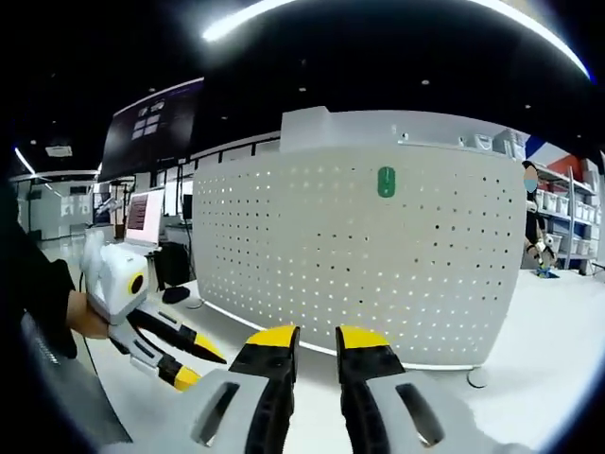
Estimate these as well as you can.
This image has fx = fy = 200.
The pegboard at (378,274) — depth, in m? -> Roughly 0.286 m.
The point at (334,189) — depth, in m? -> Roughly 0.302 m.
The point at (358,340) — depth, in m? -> Roughly 0.085 m.
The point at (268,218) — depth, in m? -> Roughly 0.357 m.
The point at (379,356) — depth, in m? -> Roughly 0.069 m.
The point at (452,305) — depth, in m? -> Roughly 0.240 m.
